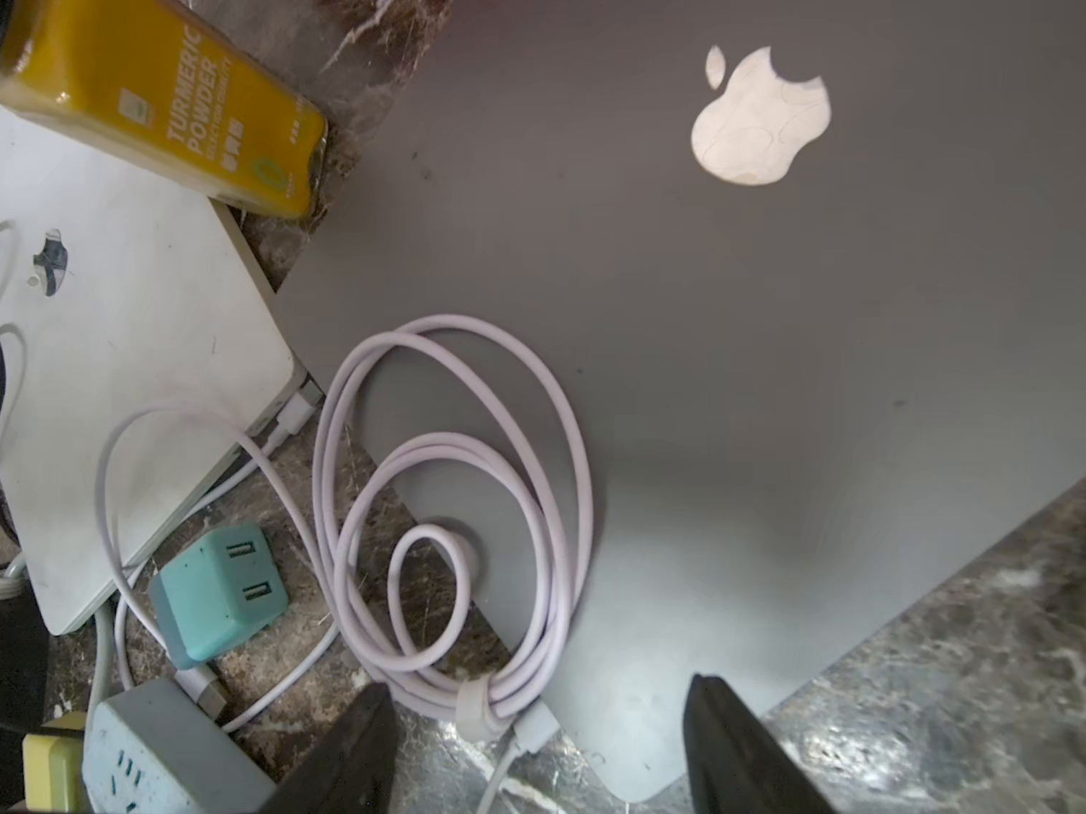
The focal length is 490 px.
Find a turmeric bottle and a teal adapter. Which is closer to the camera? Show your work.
Turmeric bottle: at (154, 112), depth ≈ 14.4 cm
Teal adapter: at (220, 591), depth ≈ 19.2 cm
Compare the depths: 14.4 < 19.2
Closer: turmeric bottle
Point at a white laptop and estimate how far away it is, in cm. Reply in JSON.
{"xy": [109, 359], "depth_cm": 23.6}
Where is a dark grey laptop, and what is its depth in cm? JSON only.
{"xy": [790, 359], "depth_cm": 12.5}
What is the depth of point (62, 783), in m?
0.235
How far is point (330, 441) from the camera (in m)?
0.176
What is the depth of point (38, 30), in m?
0.121
